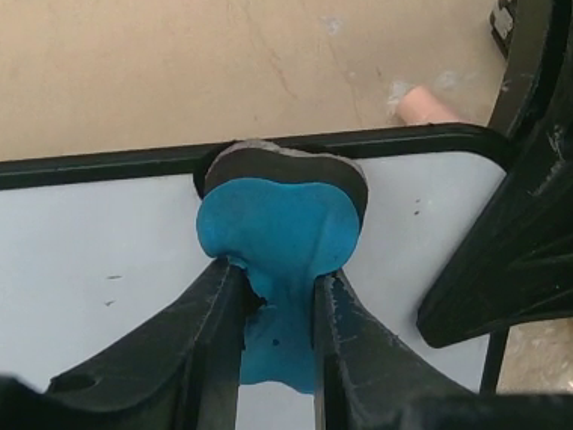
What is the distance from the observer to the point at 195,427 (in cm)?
8.6

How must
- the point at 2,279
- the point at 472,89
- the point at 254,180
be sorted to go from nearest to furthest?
the point at 254,180
the point at 2,279
the point at 472,89

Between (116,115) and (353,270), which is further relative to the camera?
(116,115)

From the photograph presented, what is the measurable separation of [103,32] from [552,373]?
379 mm

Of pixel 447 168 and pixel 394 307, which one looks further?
pixel 394 307

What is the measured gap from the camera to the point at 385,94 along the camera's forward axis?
1.315ft

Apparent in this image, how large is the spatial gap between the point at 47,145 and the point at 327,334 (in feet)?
1.167

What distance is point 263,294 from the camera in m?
0.133

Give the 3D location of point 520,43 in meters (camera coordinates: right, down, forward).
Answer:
(0.059, -0.043, 0.142)

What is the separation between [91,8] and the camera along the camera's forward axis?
0.421 meters

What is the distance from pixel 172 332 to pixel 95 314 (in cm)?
8.9

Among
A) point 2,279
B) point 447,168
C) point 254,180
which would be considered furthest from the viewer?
point 2,279

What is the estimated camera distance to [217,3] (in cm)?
41.8

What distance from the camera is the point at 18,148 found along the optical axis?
403mm

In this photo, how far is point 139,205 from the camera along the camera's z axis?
0.156 metres

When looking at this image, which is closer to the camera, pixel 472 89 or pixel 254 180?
pixel 254 180

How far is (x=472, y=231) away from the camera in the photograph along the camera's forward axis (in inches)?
6.11

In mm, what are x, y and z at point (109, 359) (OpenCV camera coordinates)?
(-25, 20, 86)

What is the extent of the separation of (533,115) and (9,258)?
0.476ft

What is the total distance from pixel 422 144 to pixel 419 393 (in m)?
0.084

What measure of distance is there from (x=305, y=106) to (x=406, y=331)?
0.249 m

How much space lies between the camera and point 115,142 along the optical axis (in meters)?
0.401

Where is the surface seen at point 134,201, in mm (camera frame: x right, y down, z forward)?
(-39, -4, 155)
